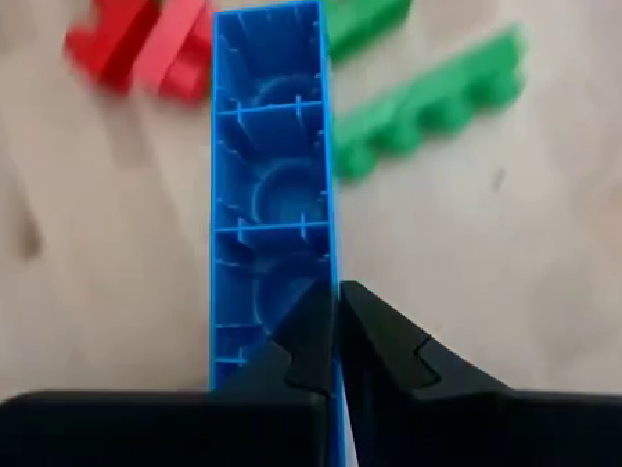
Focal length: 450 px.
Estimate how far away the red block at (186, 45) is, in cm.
26.2
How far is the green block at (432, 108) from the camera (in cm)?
26.0
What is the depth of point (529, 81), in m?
0.276
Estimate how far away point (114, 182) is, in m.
0.294
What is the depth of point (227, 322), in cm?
11.7
